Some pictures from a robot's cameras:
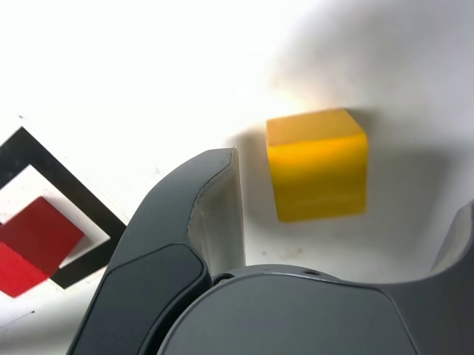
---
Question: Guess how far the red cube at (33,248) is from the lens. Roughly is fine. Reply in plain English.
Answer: Approximately 7 in.

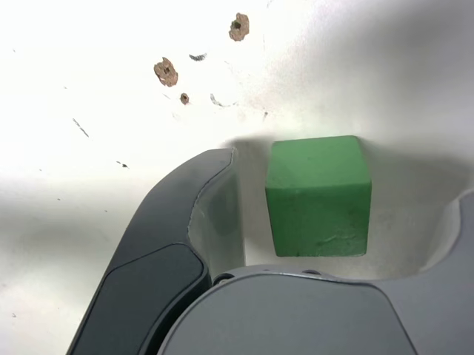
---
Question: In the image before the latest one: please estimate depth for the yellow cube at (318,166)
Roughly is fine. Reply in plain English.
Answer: I'd estimate 5 in.

